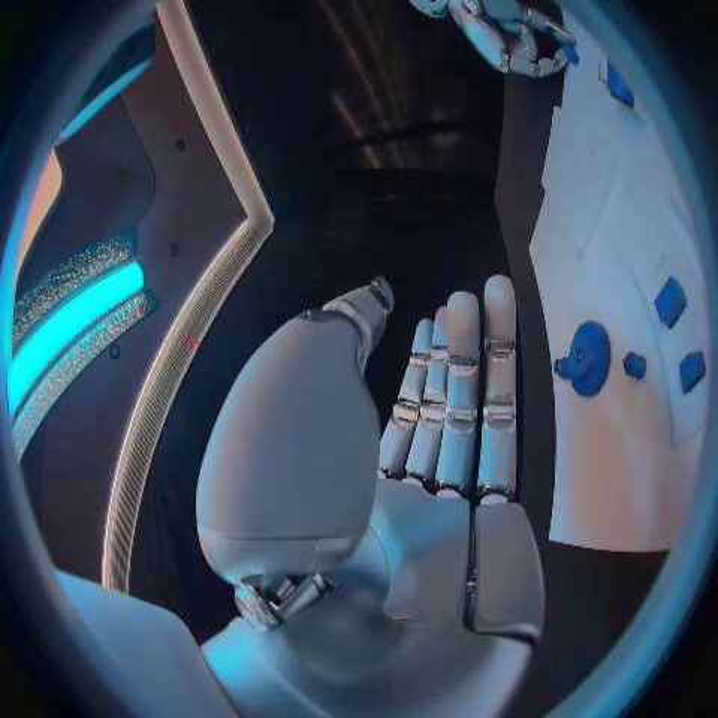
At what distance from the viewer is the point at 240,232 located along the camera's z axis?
1.231m

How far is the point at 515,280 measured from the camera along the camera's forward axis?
0.374 m
